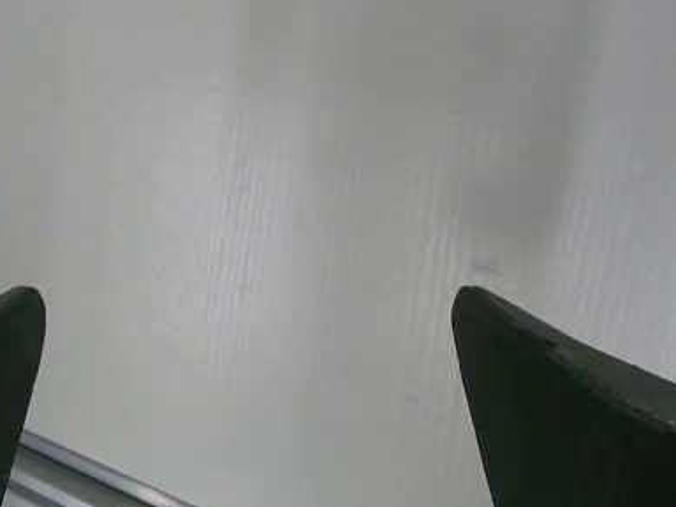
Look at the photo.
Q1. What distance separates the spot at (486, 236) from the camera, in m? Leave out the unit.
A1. 0.311

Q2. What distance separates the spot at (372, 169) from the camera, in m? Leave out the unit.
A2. 0.325

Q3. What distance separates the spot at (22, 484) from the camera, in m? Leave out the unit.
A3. 0.446

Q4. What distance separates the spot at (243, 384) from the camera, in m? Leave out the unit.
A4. 0.369

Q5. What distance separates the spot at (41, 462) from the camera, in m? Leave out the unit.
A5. 0.437

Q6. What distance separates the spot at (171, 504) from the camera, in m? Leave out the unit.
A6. 0.401

